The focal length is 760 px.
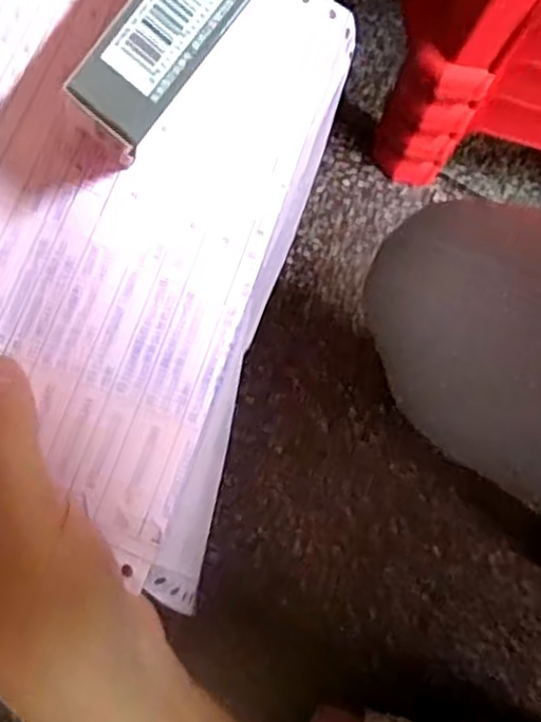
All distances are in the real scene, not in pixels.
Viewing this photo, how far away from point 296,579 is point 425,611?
113 millimetres

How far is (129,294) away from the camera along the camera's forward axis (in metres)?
0.250

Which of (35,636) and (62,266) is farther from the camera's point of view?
(62,266)

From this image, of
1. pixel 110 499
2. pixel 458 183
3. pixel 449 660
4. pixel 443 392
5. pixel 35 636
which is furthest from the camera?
pixel 458 183

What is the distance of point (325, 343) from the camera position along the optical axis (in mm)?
721

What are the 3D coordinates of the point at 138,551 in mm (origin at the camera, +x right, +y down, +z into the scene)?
(-42, 59, 238)

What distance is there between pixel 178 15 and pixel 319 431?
0.544 meters

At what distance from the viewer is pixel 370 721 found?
61.8 centimetres

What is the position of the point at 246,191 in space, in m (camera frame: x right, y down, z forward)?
(-0.010, -0.063, 0.278)

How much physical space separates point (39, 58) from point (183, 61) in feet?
0.270

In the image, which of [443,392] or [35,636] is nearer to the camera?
[35,636]

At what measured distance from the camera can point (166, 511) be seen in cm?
24.1

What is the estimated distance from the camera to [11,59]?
241 millimetres

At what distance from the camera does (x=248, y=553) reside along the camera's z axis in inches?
25.98

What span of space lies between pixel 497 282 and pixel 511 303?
0.047 feet

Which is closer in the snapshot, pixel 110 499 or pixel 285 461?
pixel 110 499

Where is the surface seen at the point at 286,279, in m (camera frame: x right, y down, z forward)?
(0.013, -0.080, 0.727)

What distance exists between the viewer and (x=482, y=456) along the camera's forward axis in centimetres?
47.0

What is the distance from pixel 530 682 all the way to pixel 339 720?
6.43 inches

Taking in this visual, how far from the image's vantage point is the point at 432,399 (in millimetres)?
468

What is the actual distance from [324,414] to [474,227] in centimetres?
29.5

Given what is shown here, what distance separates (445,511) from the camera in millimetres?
707

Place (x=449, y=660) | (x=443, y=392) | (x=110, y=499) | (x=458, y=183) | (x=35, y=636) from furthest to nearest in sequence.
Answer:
(x=458, y=183) > (x=449, y=660) > (x=443, y=392) > (x=110, y=499) > (x=35, y=636)
